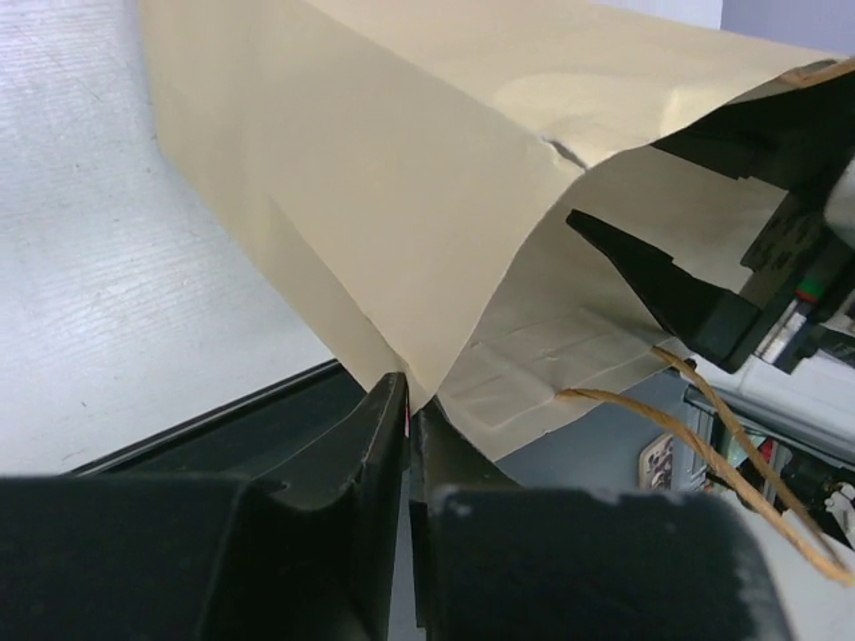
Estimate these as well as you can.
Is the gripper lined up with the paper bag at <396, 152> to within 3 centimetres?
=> no
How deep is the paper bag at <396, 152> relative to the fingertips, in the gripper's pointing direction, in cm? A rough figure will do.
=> approximately 3 centimetres
